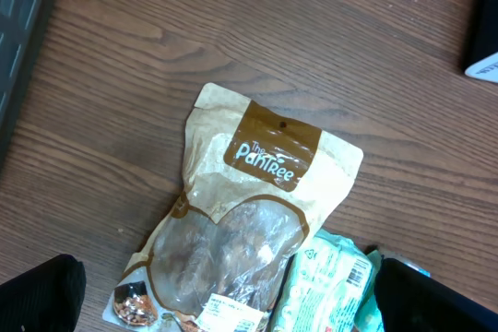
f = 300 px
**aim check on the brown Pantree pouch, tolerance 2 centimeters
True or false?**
false

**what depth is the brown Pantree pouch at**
roughly 25.2 centimeters

